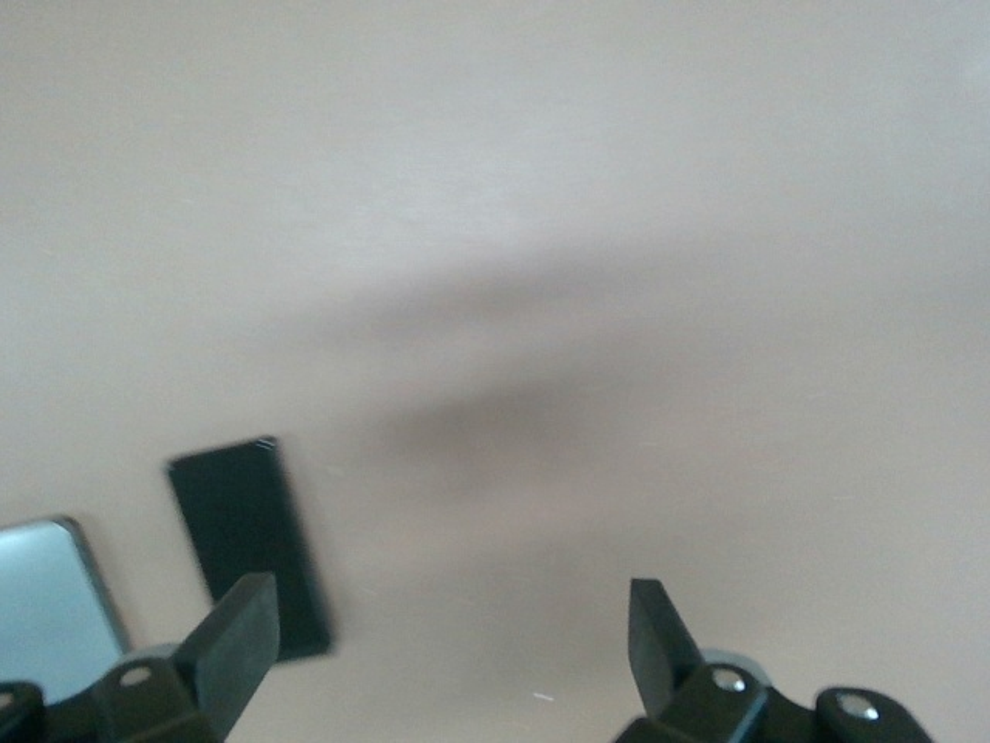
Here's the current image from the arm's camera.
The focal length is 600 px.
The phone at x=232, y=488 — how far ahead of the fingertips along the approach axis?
about 22.3 centimetres

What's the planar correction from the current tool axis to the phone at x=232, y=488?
16.1 centimetres left / 4.1 centimetres down

